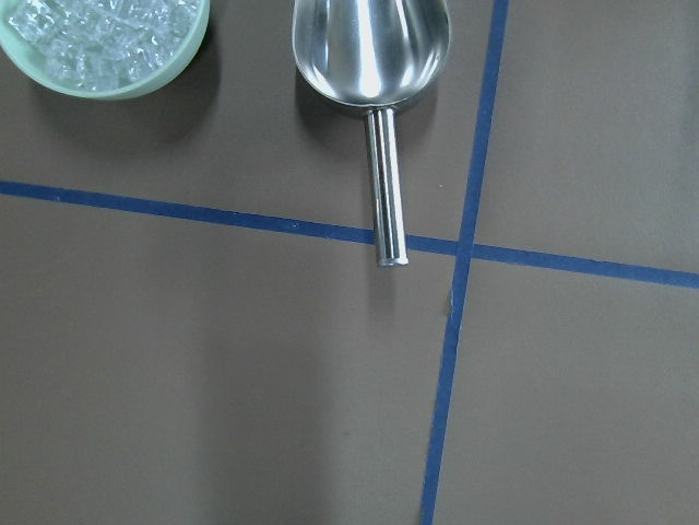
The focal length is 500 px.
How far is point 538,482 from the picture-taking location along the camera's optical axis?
0.346 meters

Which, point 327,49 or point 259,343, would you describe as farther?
point 259,343

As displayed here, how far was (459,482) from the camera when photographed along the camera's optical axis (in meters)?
0.348

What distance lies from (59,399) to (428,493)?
26.8 cm

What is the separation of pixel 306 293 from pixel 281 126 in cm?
11.7

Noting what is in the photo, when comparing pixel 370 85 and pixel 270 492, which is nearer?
pixel 370 85

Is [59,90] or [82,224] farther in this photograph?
[82,224]

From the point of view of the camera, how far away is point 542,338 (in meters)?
0.345

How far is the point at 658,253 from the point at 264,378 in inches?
11.10

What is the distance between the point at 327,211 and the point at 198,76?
130mm

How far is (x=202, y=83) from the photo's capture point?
35.1cm

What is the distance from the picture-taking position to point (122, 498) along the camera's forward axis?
1.171 feet

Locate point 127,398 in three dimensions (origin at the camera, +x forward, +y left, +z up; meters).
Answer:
(0.356, 0.158, -0.097)

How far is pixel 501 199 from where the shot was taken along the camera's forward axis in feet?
1.130

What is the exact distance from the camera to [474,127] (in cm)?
34.5

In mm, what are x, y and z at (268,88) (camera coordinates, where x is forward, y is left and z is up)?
(349, 57, 119)

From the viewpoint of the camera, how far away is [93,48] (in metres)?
0.317

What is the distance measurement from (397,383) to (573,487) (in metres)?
0.140

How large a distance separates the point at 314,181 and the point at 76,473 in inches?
10.50

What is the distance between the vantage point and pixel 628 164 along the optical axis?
0.341 metres

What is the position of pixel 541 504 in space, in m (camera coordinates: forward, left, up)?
(0.346, -0.131, -0.167)
